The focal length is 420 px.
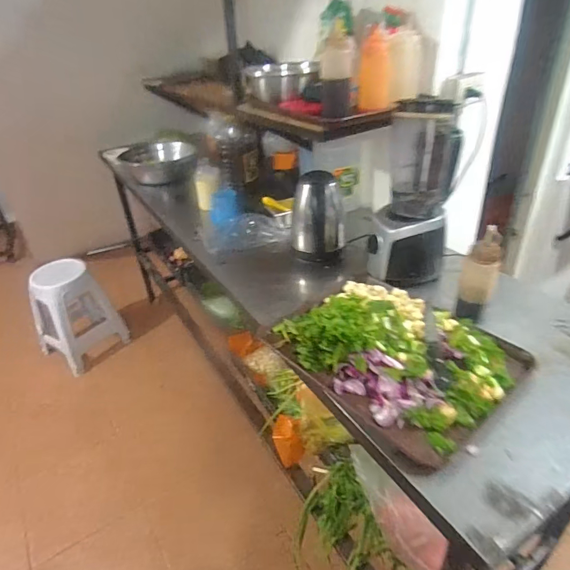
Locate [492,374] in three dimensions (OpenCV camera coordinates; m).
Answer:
(0.366, 0.158, 0.741)

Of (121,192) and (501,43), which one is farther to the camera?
(121,192)

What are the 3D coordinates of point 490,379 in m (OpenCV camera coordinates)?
(0.361, 0.166, 0.734)

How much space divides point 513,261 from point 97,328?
2.242m

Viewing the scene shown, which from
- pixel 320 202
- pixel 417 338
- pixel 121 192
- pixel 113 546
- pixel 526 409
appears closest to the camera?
pixel 526 409

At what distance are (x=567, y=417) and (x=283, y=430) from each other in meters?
0.811

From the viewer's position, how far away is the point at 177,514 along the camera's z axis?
5.486ft

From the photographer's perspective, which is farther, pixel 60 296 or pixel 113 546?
pixel 60 296

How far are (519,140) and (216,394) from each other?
1.858 metres

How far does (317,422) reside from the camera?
1.283 meters

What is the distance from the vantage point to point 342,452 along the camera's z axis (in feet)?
4.123

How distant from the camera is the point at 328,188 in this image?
108.6 cm

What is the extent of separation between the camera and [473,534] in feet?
1.814

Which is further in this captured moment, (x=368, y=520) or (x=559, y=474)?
(x=368, y=520)

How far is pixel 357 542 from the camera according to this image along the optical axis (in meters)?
1.144

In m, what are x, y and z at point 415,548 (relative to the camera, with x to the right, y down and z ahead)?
(0.295, 0.597, 0.948)

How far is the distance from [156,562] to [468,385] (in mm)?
1354

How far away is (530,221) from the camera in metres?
1.925

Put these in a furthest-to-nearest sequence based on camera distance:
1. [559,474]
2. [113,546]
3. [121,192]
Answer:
[121,192]
[113,546]
[559,474]

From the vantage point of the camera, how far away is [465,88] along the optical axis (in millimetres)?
1139

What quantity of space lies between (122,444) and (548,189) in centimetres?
223.9

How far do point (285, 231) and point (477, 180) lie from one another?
715 millimetres

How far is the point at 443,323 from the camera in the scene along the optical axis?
875 millimetres
